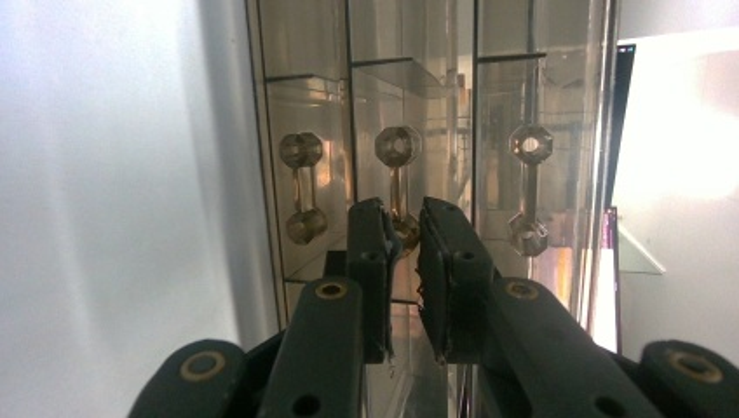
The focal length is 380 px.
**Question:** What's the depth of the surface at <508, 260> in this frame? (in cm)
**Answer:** ~9.4 cm

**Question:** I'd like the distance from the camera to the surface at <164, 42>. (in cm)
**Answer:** ~9.3 cm

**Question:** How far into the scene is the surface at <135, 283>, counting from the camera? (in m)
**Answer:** ~0.089 m

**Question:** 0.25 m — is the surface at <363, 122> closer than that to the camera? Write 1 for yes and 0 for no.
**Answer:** 1

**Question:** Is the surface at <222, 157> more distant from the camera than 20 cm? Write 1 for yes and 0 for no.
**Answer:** 0

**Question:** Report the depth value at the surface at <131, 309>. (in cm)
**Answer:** ~8.8 cm

